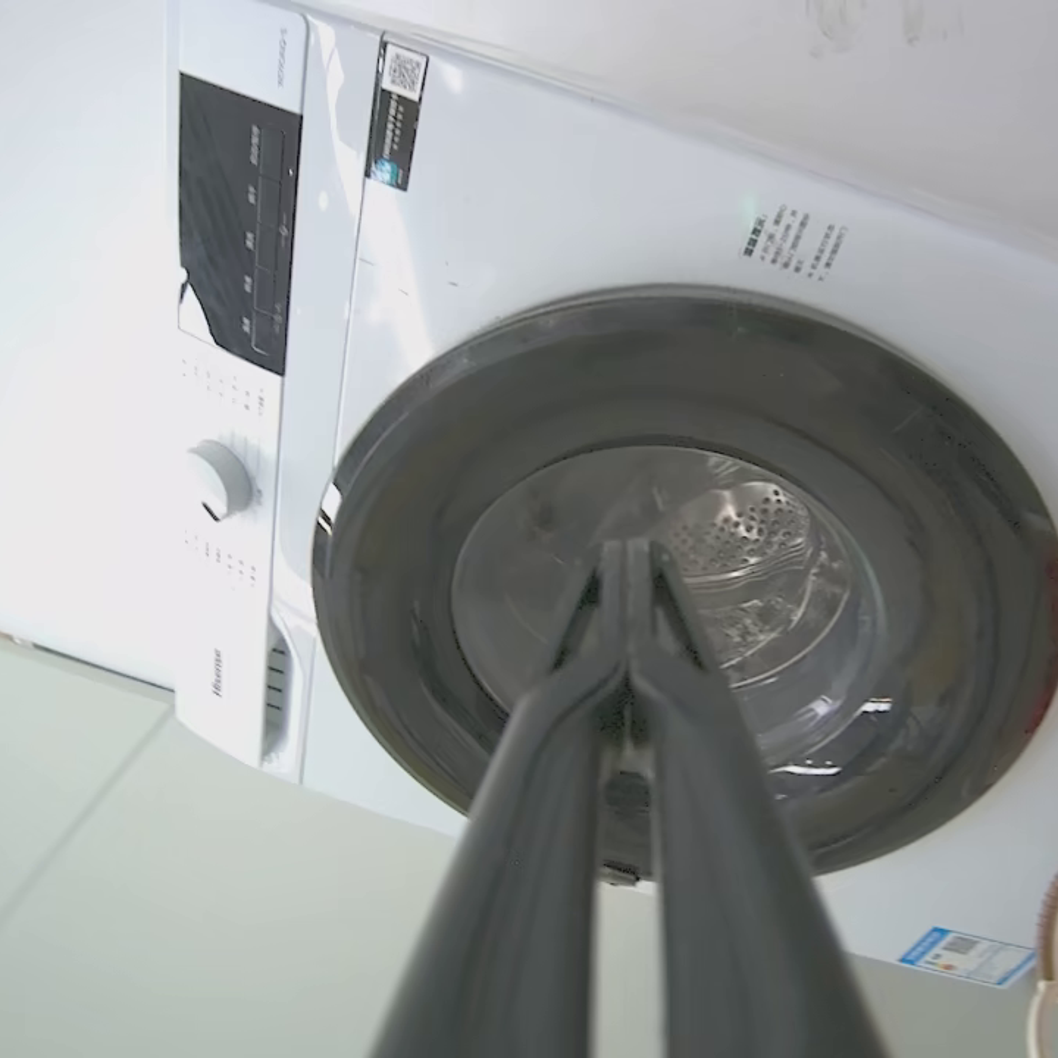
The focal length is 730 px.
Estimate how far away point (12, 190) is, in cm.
89.6
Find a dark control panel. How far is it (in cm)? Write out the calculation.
Pixel: (238, 222)
Opposite edges: (232, 354), (240, 93)
Apparent size = sqrt((240 - 232)**2 + (354 - 93)**2) = 261 px
True size ~ 15.1 cm
Depth = focal length * true size / apparent size = 730 * 15.1 / 261 = 42.2 cm
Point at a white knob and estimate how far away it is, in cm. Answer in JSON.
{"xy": [219, 479], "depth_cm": 49.6}
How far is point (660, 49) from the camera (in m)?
0.842
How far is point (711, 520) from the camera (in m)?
0.527
